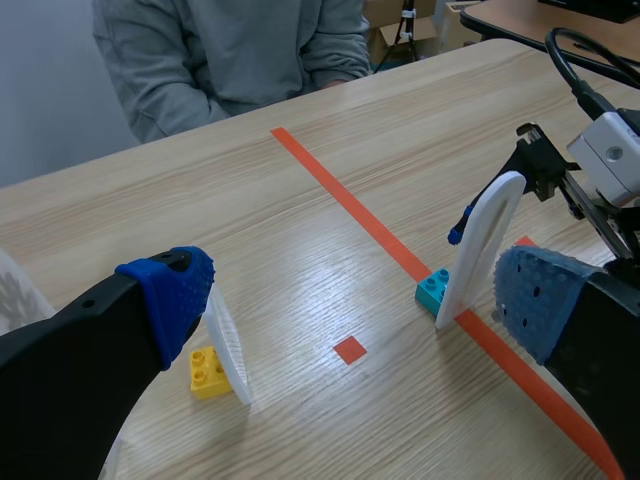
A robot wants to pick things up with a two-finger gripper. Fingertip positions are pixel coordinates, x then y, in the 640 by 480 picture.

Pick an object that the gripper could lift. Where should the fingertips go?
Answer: [[453, 230], [534, 203]]

